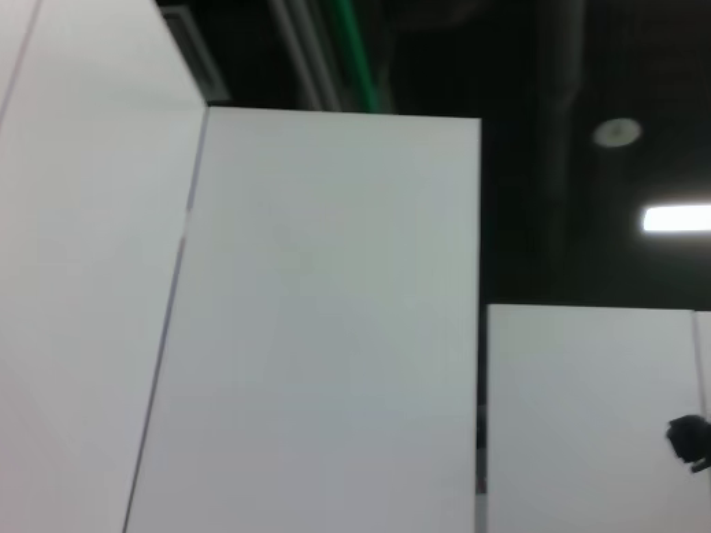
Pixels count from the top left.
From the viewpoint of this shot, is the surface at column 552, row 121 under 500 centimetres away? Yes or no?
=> Yes
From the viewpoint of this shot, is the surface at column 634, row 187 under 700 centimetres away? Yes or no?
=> Yes
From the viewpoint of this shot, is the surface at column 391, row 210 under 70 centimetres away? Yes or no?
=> No
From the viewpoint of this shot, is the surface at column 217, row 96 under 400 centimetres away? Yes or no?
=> Yes
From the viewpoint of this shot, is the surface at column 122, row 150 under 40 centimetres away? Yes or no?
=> No
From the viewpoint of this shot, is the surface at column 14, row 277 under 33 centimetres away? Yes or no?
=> No
